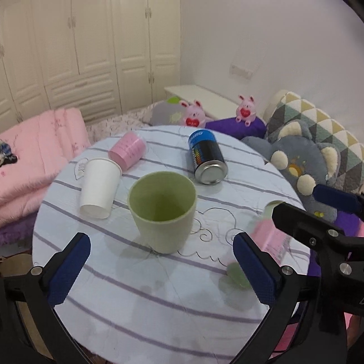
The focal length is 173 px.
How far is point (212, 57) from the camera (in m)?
1.250
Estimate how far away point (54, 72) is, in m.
1.216
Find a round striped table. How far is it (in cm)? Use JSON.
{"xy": [136, 308], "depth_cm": 18.1}
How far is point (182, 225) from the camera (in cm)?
18.0
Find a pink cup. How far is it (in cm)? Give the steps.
Location: (128, 151)
Opposite edges: (118, 140), (138, 160)
Apparent span = sqrt((138 - 118)^2 + (160 - 140)^2) = 28 px
Physical span ≈ 6.0 cm
Depth = focal length * physical span / apparent span = 173 * 6.0 / 28 = 37.1 cm
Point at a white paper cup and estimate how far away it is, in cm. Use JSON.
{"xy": [99, 192], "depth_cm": 25.8}
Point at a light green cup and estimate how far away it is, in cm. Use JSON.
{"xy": [162, 209], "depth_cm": 24.9}
